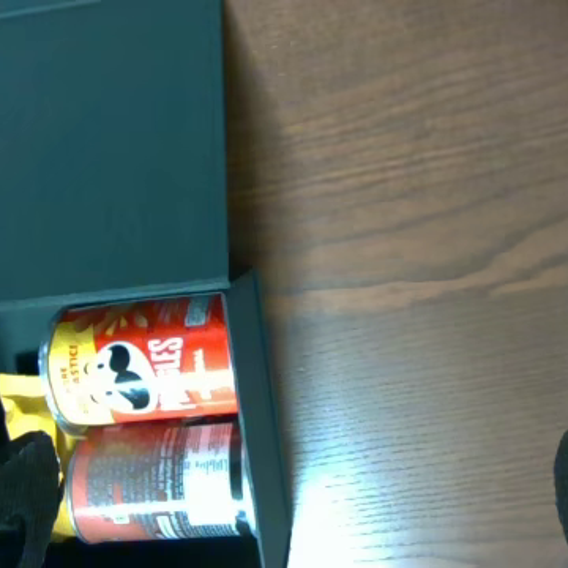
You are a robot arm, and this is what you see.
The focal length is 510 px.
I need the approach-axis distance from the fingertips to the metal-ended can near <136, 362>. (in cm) Approx. 14 cm.
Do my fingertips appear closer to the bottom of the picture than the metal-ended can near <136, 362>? Yes.
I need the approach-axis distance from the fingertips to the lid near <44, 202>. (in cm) Approx. 18 cm.
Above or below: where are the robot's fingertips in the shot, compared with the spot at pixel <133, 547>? In the shot, the robot's fingertips are above the spot at pixel <133, 547>.
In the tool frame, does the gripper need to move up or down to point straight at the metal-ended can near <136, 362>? It's down.
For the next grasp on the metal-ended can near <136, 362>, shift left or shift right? Left, judging by the image.
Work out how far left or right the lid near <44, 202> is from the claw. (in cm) From here, 13 cm to the left.
